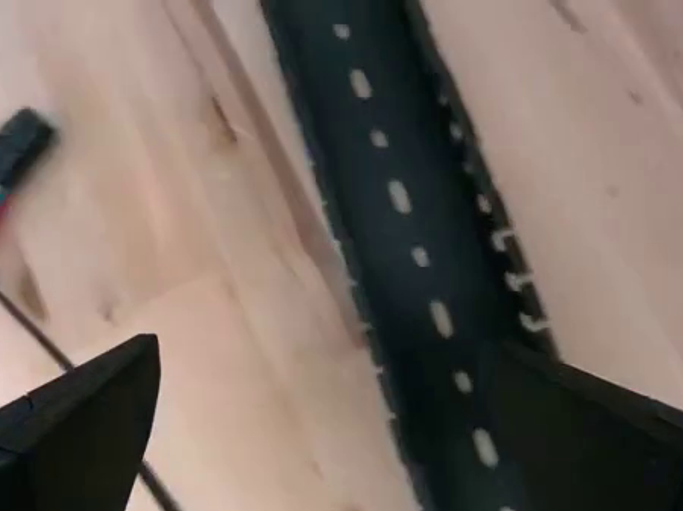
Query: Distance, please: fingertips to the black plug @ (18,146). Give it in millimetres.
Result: 192 mm.
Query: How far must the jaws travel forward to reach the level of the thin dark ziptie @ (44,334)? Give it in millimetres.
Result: 107 mm.
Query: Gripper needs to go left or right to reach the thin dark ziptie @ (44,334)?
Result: Left.
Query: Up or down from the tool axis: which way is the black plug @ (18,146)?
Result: Up.
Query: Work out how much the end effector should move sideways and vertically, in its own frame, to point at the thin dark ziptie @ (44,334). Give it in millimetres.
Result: Left: 121 mm, then down: 46 mm.
